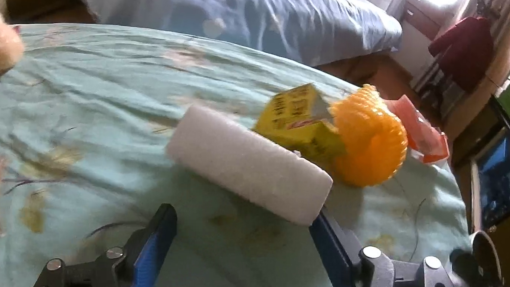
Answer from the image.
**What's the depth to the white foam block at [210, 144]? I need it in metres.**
About 0.104m

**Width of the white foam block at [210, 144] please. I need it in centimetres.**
About 2.7cm

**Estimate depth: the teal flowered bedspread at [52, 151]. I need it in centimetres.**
About 12.2cm

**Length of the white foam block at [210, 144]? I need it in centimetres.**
About 7.6cm

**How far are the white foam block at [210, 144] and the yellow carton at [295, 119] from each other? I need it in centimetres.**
About 5.6cm

